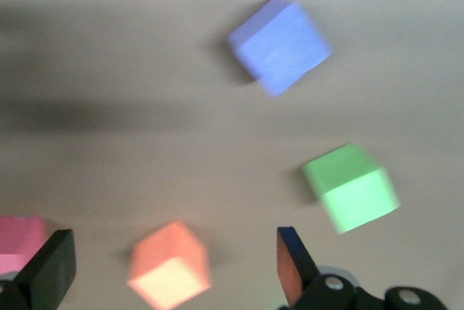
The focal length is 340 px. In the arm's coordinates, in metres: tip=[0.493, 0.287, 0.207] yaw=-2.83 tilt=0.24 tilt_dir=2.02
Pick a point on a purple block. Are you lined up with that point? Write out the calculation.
Purple block: pixel (279, 45)
Spot straight below the gripper: (180, 95)
Offset right in the picture ~ 0.086 m
Offset up in the picture ~ 0.059 m
Picture right, in the arm's axes = (cos(yaw), sin(yaw)) = (cos(-2.83), sin(-2.83)) = (-0.952, -0.307)
Picture up, in the arm's axes = (-sin(yaw), cos(yaw)) = (0.307, -0.952)
Move = offset right * picture right + offset up * picture up = 0.086 * (-0.952, -0.307) + 0.059 * (0.307, -0.952) = (-0.064, -0.083) m
New position = tip + move = (0.493, 0.287) + (-0.064, -0.083) = (0.429, 0.204) m
Length of the move = sqrt((-0.064)**2 + (-0.083)**2) = 0.105 m
Lined up (within 0.02 m)? 0.105 >= 0.02, so no
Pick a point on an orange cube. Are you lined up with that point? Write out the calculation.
Orange cube: pixel (169, 266)
Spot straight below the gripper: (180, 95)
Offset right in the picture ~ -0.016 m
Offset up in the picture ~ -0.173 m
Picture right, in the arm's axes = (cos(yaw), sin(yaw)) = (cos(-2.83), sin(-2.83)) = (-0.952, -0.307)
Picture up, in the arm's axes = (-sin(yaw), cos(yaw)) = (0.307, -0.952)
Move = offset right * picture right + offset up * picture up = -0.016 * (-0.952, -0.307) + (-0.173) * (0.307, -0.952) = (-0.038, 0.170) m
New position = tip + move = (0.493, 0.287) + (-0.038, 0.170) = (0.455, 0.457) m
Length of the move = sqrt((-0.038)**2 + 0.170**2) = 0.174 m
Lined up (within 0.02 m)? 0.174 >= 0.02, so no
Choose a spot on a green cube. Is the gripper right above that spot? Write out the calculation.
Green cube: pixel (351, 186)
Spot straight below the gripper: (180, 95)
Offset right in the picture ~ 0.170 m
Offset up in the picture ~ -0.084 m
Picture right, in the arm's axes = (cos(yaw), sin(yaw)) = (cos(-2.83), sin(-2.83)) = (-0.952, -0.307)
Picture up, in the arm's axes = (-sin(yaw), cos(yaw)) = (0.307, -0.952)
Move = offset right * picture right + offset up * picture up = 0.170 * (-0.952, -0.307) + (-0.084) * (0.307, -0.952) = (-0.188, 0.028) m
New position = tip + move = (0.493, 0.287) + (-0.188, 0.028) = (0.305, 0.315) m
Length of the move = sqrt((-0.188)**2 + 0.028**2) = 0.190 m
Lined up (within 0.02 m)? 0.190 >= 0.02, so no
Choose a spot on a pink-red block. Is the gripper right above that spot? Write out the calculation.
Pink-red block: pixel (3, 252)
Spot straight below the gripper: (180, 95)
Offset right in the picture ~ -0.182 m
Offset up in the picture ~ -0.141 m
Picture right, in the arm's axes = (cos(yaw), sin(yaw)) = (cos(-2.83), sin(-2.83)) = (-0.952, -0.307)
Picture up, in the arm's axes = (-sin(yaw), cos(yaw)) = (0.307, -0.952)
Move = offset right * picture right + offset up * picture up = -0.182 * (-0.952, -0.307) + (-0.141) * (0.307, -0.952) = (0.130, 0.190) m
New position = tip + move = (0.493, 0.287) + (0.130, 0.190) = (0.623, 0.477) m
Length of the move = sqrt(0.130**2 + 0.190**2) = 0.230 m
Lined up (within 0.02 m)? 0.230 >= 0.02, so no
